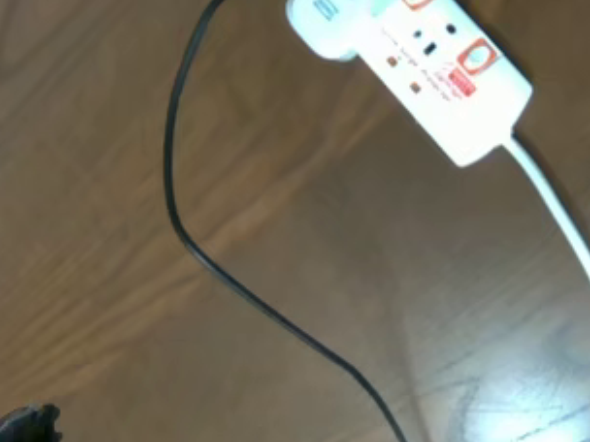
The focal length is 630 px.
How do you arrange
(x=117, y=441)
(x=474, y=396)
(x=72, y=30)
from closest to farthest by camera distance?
(x=474, y=396) → (x=72, y=30) → (x=117, y=441)

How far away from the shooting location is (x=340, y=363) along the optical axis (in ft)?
1.513

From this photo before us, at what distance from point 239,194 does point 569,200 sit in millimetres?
232

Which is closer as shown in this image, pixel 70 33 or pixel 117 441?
pixel 70 33

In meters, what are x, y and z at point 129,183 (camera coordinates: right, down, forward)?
(-0.129, -0.030, 0.508)

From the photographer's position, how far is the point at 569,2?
14.65 inches

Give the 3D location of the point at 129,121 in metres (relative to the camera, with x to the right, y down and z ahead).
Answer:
(-0.127, -0.078, 0.500)

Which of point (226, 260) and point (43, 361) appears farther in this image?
point (43, 361)

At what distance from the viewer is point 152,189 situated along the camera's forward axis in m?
0.501

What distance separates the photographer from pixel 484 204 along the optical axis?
16.07 inches

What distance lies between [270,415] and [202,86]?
256mm

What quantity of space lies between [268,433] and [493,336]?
193mm

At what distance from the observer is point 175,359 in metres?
0.516

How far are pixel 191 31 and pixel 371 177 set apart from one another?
17.3cm

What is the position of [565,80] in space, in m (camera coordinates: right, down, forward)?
(0.169, -0.088, 0.379)

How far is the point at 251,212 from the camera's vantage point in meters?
0.472

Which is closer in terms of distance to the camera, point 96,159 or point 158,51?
point 158,51

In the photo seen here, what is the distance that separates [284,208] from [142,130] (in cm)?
13.0

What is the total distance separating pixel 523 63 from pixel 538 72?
0.012 m

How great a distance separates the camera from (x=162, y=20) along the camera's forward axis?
1.565ft

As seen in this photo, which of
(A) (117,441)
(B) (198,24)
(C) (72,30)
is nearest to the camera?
(B) (198,24)

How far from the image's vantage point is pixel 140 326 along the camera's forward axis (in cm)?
52.4

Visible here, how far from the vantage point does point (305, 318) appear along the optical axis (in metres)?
0.468
